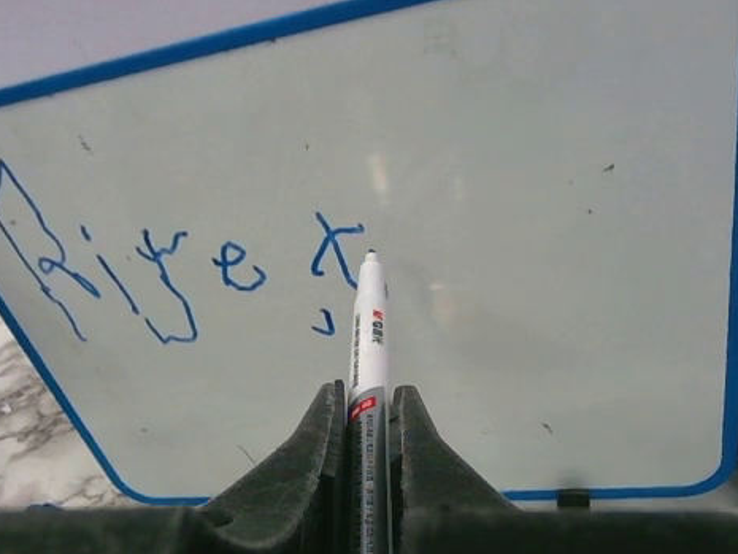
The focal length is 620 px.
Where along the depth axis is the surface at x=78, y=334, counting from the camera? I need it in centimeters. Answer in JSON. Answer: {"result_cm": 27.7}
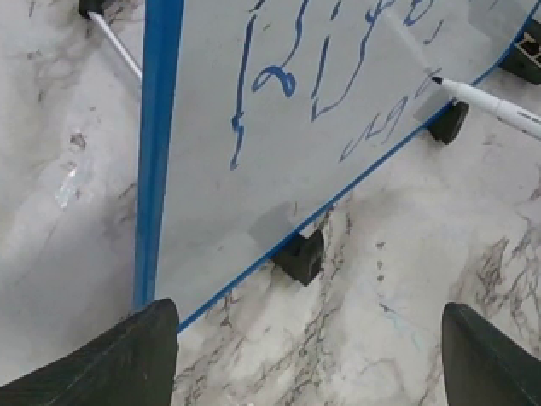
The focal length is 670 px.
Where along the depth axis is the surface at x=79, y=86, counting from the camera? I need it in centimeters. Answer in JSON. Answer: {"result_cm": 31.7}
